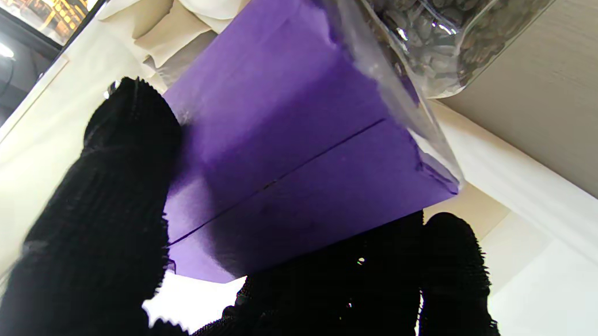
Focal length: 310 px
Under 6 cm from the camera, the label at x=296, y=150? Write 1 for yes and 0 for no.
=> 0
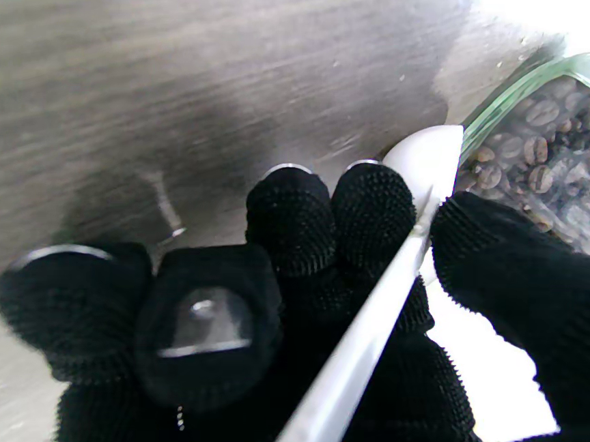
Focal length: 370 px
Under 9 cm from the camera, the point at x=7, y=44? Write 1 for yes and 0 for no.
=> 1
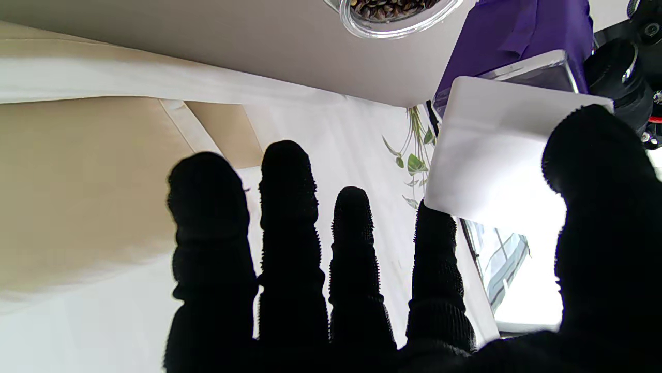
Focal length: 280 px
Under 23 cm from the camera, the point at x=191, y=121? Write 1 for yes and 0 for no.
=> 0
